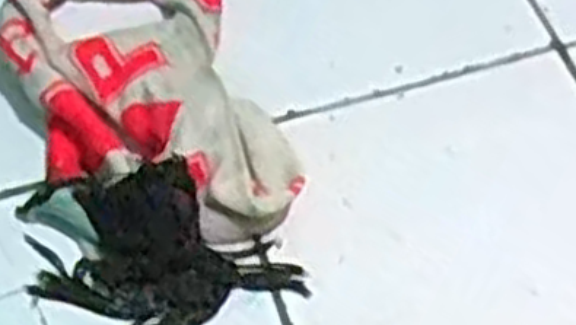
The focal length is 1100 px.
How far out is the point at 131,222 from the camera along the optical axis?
84.3 cm

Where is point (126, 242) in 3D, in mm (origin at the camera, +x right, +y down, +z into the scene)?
(-125, 62, 840)

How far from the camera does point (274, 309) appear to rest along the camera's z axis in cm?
80.8

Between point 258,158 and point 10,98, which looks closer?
point 258,158

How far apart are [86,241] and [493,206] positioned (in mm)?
317

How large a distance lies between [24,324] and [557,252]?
405 mm

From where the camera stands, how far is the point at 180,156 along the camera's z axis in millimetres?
850

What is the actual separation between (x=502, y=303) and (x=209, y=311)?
0.707 feet

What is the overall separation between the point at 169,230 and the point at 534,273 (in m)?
0.273

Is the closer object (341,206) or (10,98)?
(341,206)

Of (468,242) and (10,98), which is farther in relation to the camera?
(10,98)

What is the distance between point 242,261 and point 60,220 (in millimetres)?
149

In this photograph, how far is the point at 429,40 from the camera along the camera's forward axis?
0.989 m

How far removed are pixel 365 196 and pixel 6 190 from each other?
11.64 inches

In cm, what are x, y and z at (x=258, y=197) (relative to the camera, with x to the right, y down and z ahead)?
(-2.2, 2.7, 84.0)

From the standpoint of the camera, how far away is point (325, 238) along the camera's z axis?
33.58 inches

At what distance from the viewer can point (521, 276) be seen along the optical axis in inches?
32.44

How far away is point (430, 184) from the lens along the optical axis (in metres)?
0.878

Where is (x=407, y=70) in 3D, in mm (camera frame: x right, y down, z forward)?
(103, -79, 966)

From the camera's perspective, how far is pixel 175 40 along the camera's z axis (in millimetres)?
913

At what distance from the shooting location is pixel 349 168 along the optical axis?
34.90 inches
